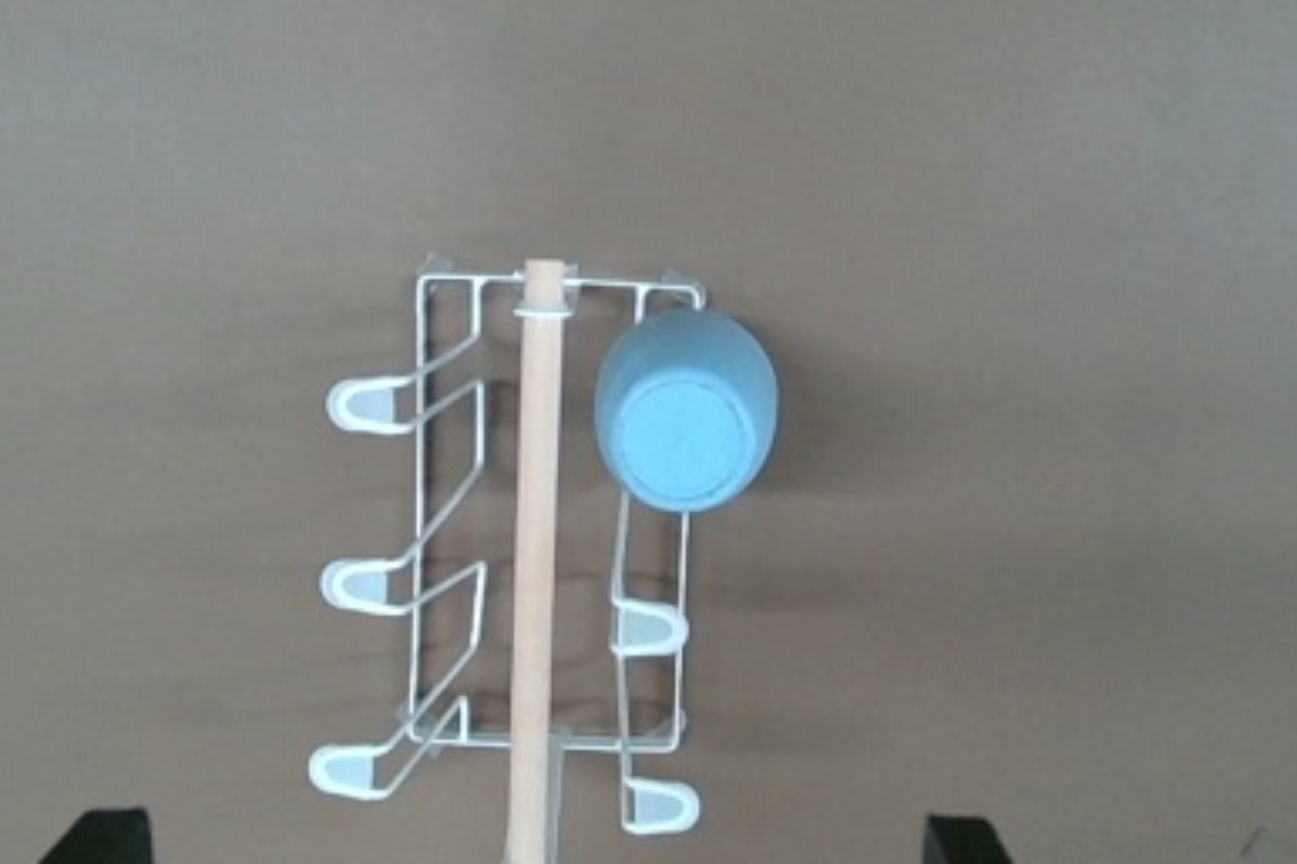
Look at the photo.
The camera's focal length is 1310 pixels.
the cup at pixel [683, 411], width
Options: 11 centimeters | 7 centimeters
7 centimeters
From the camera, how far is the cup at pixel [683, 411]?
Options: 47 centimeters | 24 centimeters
47 centimeters
